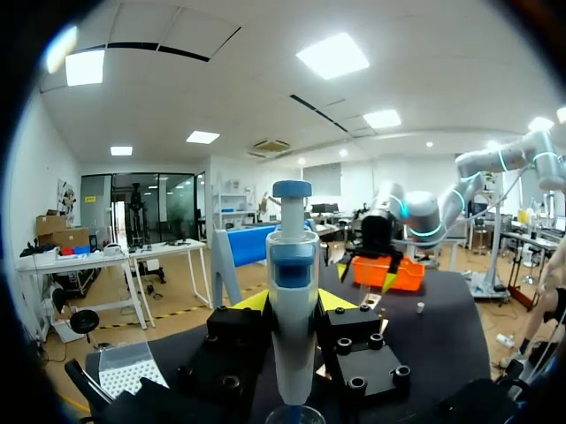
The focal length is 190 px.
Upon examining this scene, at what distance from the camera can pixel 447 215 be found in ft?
1.391

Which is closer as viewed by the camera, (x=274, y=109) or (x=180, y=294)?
(x=180, y=294)

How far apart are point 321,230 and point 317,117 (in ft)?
6.646

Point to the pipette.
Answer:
(293,265)

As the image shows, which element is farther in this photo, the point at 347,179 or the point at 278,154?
the point at 347,179

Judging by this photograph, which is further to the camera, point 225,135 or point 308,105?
point 225,135

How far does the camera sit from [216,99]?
6.930 feet

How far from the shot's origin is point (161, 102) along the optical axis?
5.869ft

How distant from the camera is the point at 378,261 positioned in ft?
2.483

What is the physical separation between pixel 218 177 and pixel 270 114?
2.625m

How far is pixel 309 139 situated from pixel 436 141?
3.086 metres

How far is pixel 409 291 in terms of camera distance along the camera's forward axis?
55.4 centimetres

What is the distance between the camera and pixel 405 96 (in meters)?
1.894

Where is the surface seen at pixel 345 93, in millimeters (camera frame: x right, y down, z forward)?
(751, -1781, 2103)

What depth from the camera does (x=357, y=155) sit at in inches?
198.35

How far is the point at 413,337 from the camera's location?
310 millimetres

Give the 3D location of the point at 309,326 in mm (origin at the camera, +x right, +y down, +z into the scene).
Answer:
(10, 59, 92)

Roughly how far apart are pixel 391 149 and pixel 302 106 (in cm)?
296.9
